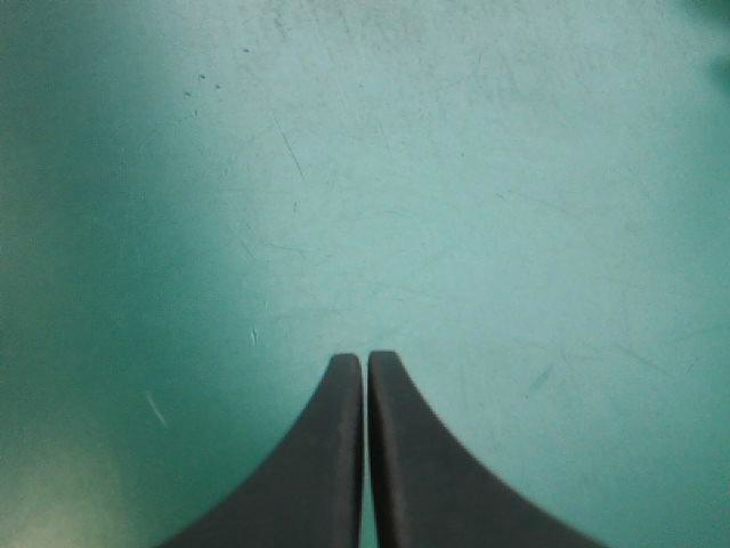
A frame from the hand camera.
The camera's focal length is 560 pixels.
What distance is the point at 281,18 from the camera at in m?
0.332

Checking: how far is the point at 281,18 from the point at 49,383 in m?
0.229

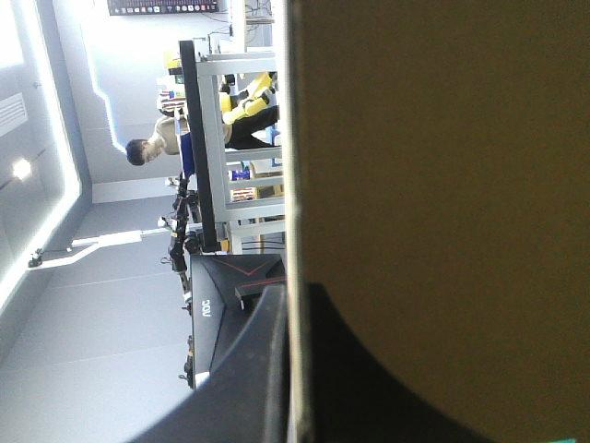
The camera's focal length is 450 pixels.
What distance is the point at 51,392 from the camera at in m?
2.802

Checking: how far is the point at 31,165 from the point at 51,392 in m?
2.090

